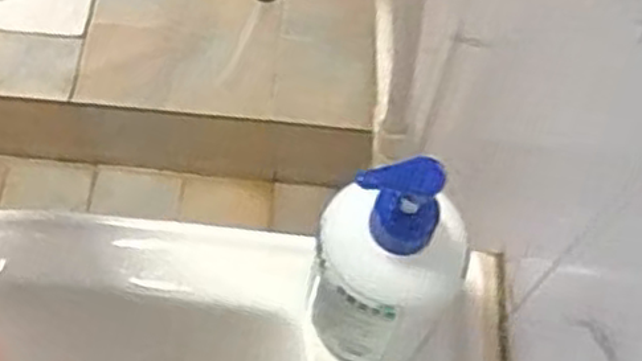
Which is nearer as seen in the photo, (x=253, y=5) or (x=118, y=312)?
(x=118, y=312)

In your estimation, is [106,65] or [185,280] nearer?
[185,280]

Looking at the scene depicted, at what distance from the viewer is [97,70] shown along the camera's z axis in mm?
1305

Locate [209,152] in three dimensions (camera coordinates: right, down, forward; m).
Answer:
(-0.175, -0.043, 1.358)

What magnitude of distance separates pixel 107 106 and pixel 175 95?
106 millimetres

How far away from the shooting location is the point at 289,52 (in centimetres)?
131.9

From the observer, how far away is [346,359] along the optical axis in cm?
51.5

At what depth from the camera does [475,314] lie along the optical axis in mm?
534

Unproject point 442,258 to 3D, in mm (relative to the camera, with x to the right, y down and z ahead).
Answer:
(58, 37, 424)

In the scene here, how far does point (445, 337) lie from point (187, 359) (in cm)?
16.3

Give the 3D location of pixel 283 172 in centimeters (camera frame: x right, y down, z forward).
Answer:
(-6.0, -1.3, 139.8)

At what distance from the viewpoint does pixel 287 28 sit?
1328 mm

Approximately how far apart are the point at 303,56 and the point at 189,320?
2.670 ft

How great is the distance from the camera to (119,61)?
131.7 cm

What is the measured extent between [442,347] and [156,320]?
0.179 m

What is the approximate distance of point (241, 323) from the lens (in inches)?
21.44

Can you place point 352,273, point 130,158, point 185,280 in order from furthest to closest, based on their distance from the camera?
point 130,158 → point 185,280 → point 352,273

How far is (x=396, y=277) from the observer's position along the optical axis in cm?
42.6

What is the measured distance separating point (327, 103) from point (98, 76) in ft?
1.160

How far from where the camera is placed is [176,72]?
4.305ft

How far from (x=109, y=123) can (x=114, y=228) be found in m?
0.807

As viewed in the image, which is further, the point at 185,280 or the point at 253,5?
the point at 253,5

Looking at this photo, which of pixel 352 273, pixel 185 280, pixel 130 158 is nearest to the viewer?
pixel 352 273
